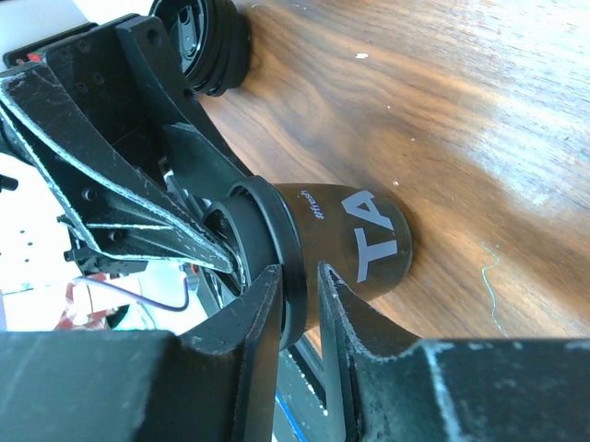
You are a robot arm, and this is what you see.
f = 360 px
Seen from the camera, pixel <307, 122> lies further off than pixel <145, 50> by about 4.1 inches.
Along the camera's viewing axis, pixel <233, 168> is 7.9 inches out.
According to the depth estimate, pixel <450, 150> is 7.6 inches from the camera.
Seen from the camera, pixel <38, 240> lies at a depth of 15.4 inches.
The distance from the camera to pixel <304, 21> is 10.6 inches.
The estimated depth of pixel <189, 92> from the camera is 7.9 inches.
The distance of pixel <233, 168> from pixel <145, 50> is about 2.9 inches.
